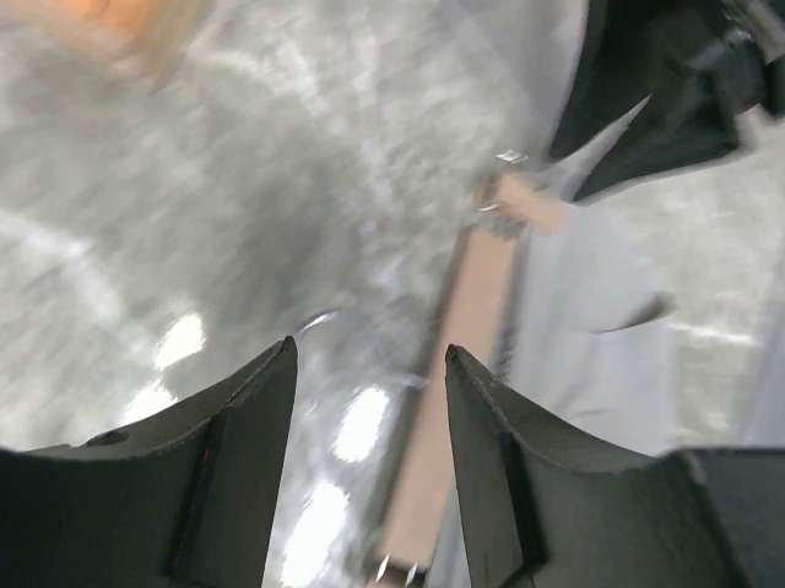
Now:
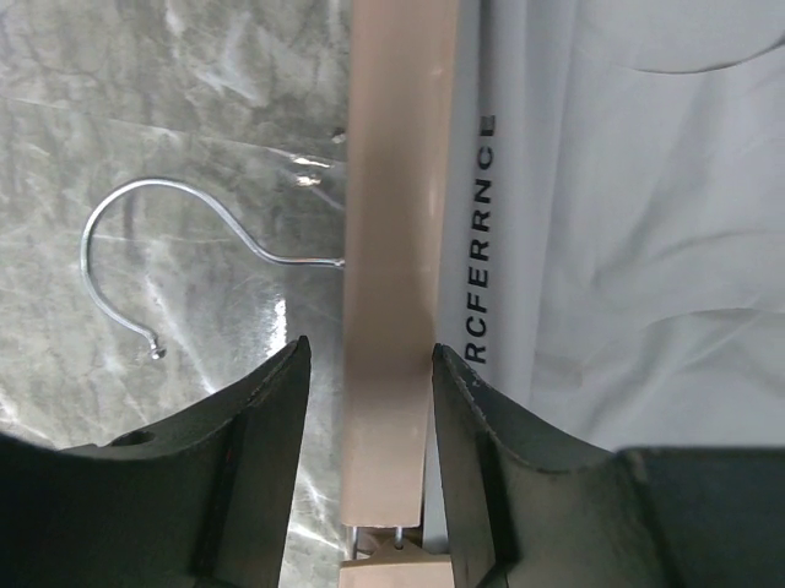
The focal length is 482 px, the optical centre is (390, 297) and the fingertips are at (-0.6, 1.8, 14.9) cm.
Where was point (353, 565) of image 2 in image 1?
out of view
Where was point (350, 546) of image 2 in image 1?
[374, 578]
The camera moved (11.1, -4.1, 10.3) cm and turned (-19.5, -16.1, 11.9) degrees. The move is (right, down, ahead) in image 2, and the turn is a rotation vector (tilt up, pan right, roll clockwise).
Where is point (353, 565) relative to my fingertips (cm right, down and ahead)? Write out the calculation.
In image 1: out of view, so can't triangulate
Depth ~ 17.1 cm
Right of the camera = (x - centre x) * depth / focal length = (353 - 390) * 17.1 / 482 = -1.3 cm
Down from the camera = (y - centre y) * depth / focal length = (565 - 297) * 17.1 / 482 = 9.5 cm
Offset = (right, down, depth) - fingertips = (-1.3, 9.5, 17.1) - (-0.6, 1.8, 14.9) = (-0.7, 7.7, 2.2) cm
Is that point where the fingertips would close? no
